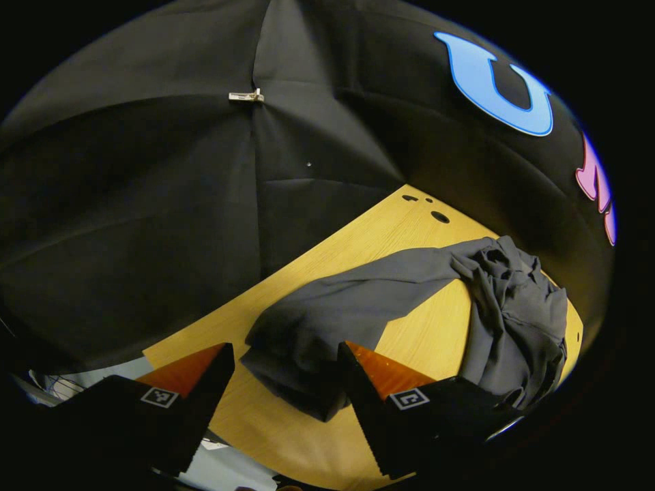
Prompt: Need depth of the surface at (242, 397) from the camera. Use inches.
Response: 5.4 inches

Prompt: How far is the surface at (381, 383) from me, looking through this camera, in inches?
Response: 3.5 inches

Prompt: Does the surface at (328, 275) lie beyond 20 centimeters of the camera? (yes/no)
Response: yes

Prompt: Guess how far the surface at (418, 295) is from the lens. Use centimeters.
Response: 27.7 centimeters

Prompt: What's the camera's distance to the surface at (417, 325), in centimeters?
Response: 24.5 centimeters

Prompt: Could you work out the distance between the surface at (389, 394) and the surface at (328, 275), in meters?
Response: 0.210 meters

